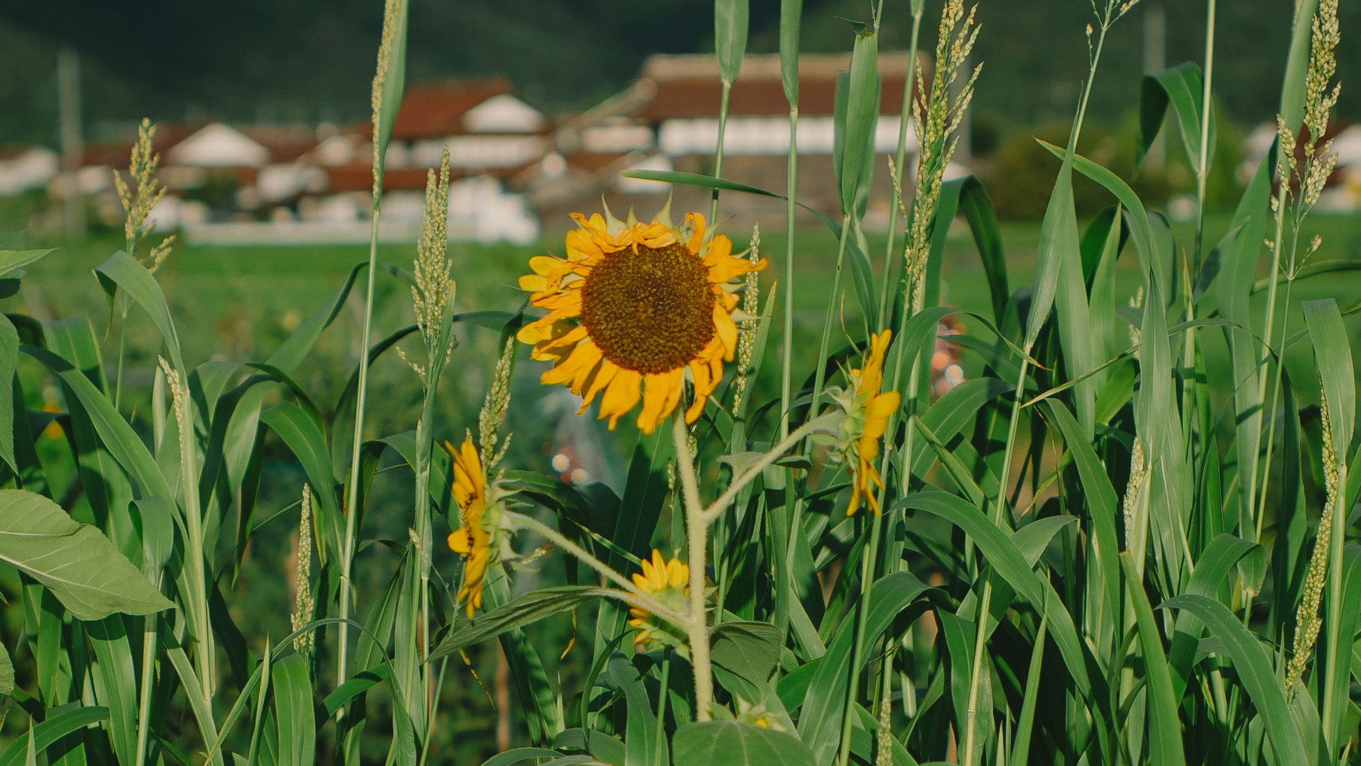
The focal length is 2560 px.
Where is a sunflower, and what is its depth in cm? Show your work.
Location: (637, 315)
Endpoints: (537, 315), (733, 315)
Size in the image = 733 - 537 = 196 px
Real size ≈ 13.2 cm
Distance from the camera = focal length * real size / size in the image = 2560 * 13.2 / 196 = 172.4 cm
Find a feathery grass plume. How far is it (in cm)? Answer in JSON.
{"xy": [942, 119], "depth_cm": 185.3}
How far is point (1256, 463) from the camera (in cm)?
194.7
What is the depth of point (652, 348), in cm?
171.6
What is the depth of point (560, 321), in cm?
178.0
